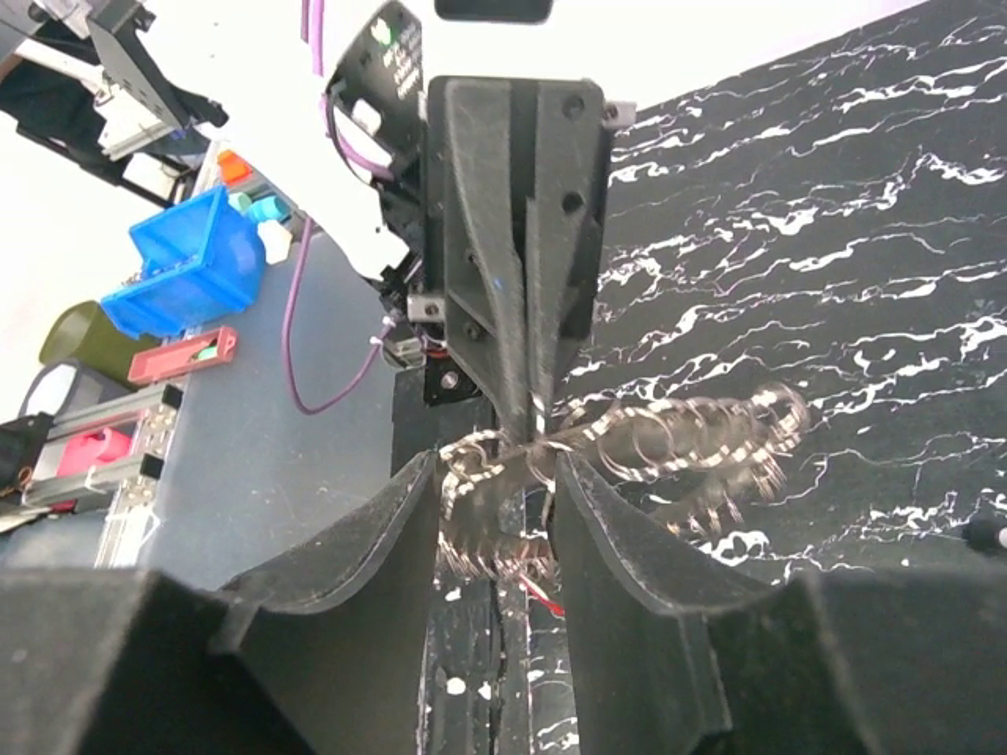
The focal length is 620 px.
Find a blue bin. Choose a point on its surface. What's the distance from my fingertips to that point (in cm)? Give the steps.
Where the fingertips would meet: at (498, 465), depth ≈ 14.9 cm
Blue bin: at (186, 298), depth ≈ 89.8 cm
Forward = object depth - fingertip depth = 89.8 - 14.9 = 74.9 cm
Right of the fingertips ≈ -46.4 cm
Down from the fingertips ≈ -14.5 cm
Total distance = √(forward² + right² + down²) = √(74.9² + (-46.4)² + (-14.5)²) = 89.3 cm
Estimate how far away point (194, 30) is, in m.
0.369
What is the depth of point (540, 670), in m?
0.502
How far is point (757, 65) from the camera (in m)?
0.702
